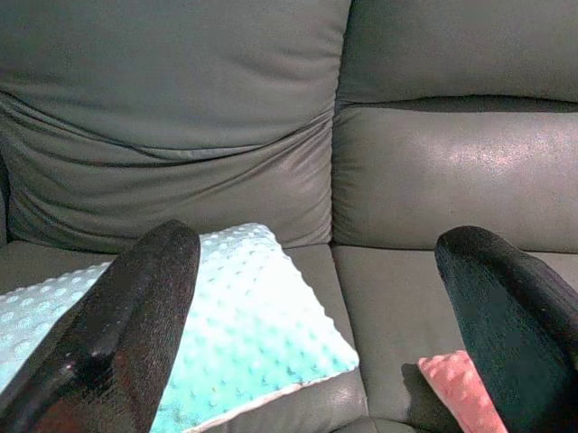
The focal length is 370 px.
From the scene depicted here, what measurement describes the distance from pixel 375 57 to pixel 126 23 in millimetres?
348

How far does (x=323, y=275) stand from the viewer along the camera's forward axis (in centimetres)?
57.9

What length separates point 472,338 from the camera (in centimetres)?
8.6

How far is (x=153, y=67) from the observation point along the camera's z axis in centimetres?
45.2

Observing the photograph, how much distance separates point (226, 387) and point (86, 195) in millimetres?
348

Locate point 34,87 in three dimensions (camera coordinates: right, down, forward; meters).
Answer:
(-0.330, -0.165, 0.469)

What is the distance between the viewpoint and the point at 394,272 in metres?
0.586

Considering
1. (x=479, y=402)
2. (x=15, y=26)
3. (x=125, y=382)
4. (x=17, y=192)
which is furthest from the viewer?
(x=17, y=192)

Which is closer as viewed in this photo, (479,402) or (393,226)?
(479,402)

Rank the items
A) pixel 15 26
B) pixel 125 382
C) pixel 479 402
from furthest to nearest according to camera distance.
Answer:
pixel 15 26, pixel 479 402, pixel 125 382

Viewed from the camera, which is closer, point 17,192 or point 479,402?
point 479,402

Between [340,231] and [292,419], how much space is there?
325 mm

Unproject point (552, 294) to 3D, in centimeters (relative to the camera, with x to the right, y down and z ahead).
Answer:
(4.7, 1.4, 6.4)

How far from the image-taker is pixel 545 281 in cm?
6.7

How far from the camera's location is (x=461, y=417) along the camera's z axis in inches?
14.45

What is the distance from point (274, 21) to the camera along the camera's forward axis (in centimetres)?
45.6

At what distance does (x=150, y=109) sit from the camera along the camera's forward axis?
477 millimetres

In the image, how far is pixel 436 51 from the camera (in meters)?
0.528

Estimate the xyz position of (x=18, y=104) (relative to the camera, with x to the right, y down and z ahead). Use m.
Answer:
(-0.365, -0.149, 0.487)

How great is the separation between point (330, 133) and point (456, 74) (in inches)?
8.44

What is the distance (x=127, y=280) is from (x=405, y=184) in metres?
0.582

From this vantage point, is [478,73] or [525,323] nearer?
[525,323]

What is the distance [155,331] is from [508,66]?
0.647 meters
